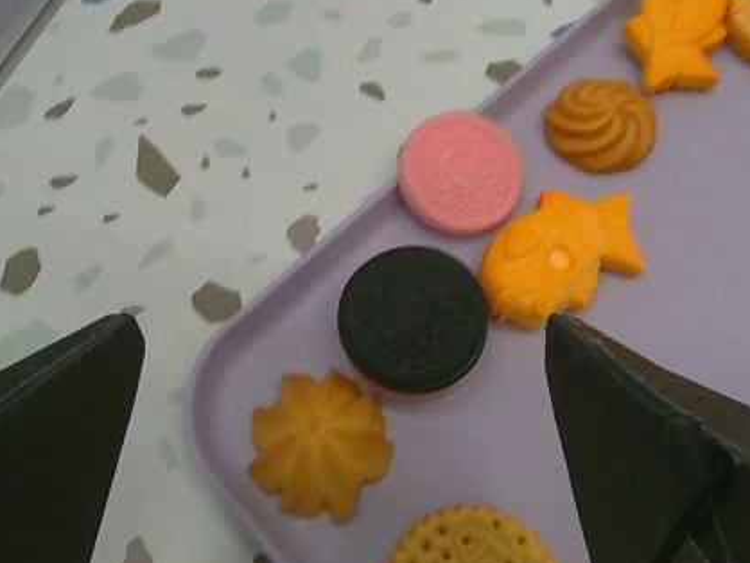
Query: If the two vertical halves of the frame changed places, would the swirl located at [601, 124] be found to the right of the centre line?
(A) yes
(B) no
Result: B
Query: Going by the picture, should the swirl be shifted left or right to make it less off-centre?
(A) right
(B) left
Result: B
